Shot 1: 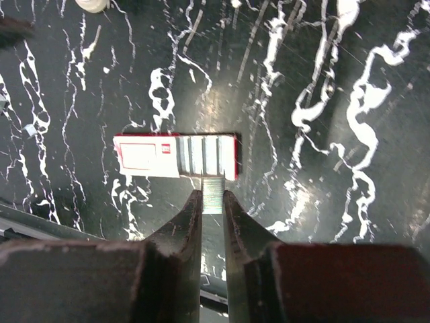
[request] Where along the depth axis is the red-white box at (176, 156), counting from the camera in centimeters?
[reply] approx. 24.0 centimeters
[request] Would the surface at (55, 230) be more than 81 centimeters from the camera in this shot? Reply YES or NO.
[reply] NO
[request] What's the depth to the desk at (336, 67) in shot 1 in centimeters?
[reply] approx. 19.1 centimeters
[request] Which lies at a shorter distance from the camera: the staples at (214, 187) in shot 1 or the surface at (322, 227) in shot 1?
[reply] the staples at (214, 187) in shot 1
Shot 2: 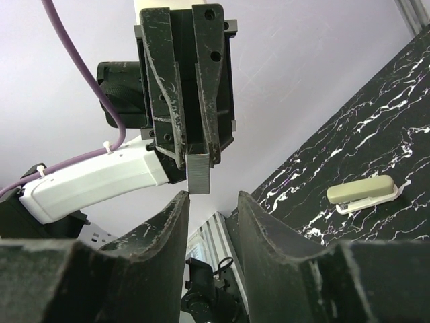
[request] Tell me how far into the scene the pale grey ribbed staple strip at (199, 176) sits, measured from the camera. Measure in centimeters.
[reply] approx. 14.1 centimeters
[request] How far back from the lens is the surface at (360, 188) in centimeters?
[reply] approx. 44.0 centimeters
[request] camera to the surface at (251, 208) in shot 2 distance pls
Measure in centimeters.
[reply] approx. 11.3 centimeters
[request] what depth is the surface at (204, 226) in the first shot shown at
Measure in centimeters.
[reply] approx. 26.6 centimeters
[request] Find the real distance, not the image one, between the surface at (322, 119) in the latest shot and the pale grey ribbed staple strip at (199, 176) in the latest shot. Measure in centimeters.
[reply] approx. 64.5 centimeters
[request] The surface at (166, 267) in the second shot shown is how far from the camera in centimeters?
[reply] approx. 7.7 centimeters
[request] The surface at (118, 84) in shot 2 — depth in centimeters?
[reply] approx. 26.9 centimeters
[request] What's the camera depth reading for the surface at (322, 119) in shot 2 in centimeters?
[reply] approx. 70.3 centimeters
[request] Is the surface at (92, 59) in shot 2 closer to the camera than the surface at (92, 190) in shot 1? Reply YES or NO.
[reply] NO
